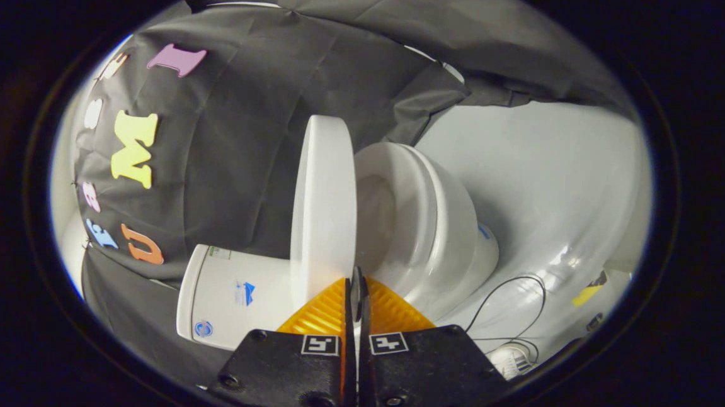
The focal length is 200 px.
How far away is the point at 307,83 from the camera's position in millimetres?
674

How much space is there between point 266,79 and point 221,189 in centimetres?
59.8

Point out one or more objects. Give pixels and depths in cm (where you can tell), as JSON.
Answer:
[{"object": "tank", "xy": [228, 296], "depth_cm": 36.2}, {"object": "thin black cable", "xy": [544, 300]}, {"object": "bowl", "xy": [449, 246]}, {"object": "seat", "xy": [402, 202]}]

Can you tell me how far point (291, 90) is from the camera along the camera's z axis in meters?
0.680

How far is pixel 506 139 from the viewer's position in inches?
19.24

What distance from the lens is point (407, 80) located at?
2.332ft

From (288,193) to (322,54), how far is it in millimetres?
750

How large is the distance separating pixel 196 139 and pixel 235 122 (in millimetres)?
202

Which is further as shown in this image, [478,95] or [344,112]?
[344,112]

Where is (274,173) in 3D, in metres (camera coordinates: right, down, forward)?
(-0.400, -0.158, 0.861)

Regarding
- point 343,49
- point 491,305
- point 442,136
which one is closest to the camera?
point 491,305

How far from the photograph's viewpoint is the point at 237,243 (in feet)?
3.105

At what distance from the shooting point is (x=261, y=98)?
65.1 cm

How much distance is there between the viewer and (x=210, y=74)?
1.515 ft

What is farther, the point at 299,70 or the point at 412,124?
the point at 412,124

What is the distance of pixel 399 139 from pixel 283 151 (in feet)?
1.793

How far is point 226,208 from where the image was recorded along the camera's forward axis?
32.48 inches

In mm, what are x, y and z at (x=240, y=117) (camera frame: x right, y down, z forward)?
(-502, -405, 654)
